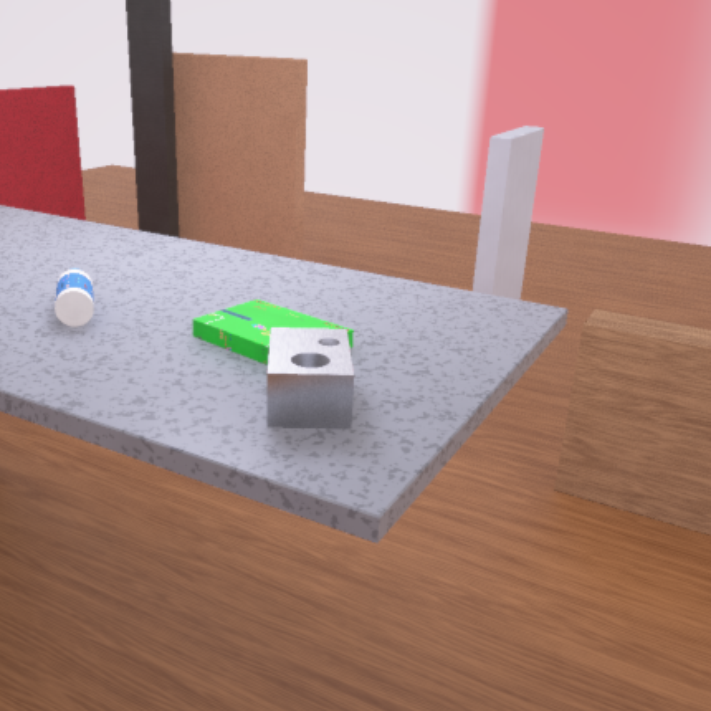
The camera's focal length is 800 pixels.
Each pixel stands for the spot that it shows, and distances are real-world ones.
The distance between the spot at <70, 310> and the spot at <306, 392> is 43.6 centimeters.
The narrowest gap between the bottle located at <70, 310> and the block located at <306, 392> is 29.9 centimeters.
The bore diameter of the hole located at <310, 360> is 4.3 centimeters.
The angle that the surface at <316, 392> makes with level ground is 90 degrees.
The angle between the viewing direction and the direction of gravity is 68 degrees.
